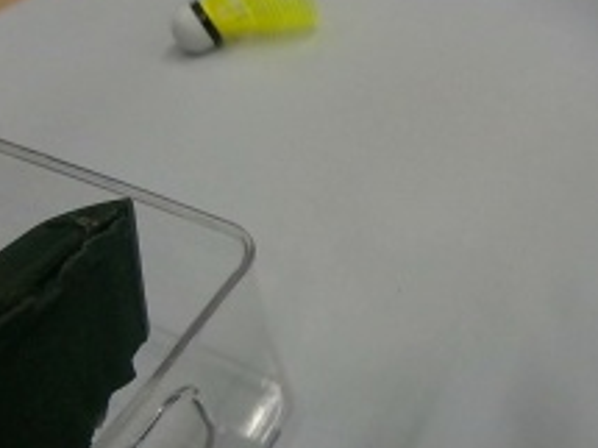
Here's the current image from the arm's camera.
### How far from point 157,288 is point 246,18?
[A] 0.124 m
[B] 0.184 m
[B] 0.184 m

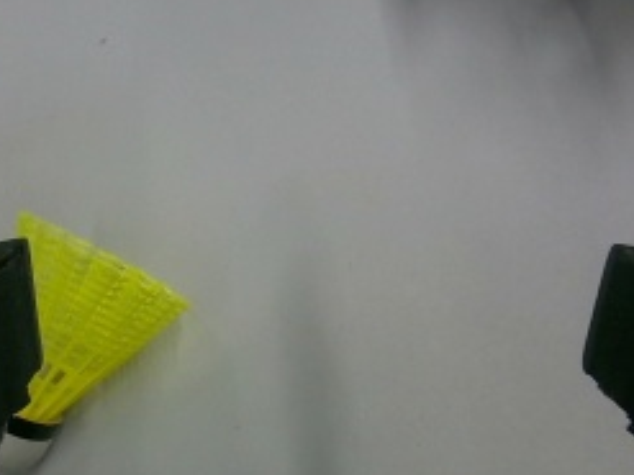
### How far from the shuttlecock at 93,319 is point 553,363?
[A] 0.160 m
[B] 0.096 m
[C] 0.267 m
[A] 0.160 m

